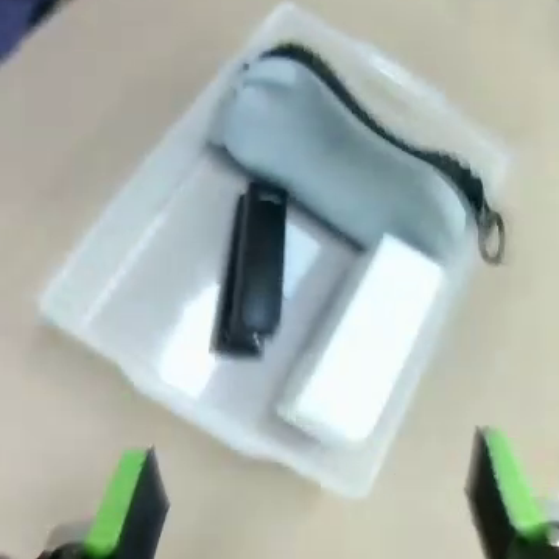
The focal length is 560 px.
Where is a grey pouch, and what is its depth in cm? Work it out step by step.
Position in the image: (293, 126)
Endpoints: (239, 81), (458, 245)
Apparent span = √((458 − 239)² + (245 − 81)²) = 274 px
Real span ≈ 18.6 cm
Depth = focal length × real span ÷ apparent span = 560 × 18.6 ÷ 274 = 38.0 cm
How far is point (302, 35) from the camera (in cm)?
40.8
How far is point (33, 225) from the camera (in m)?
0.370
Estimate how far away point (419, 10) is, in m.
0.540
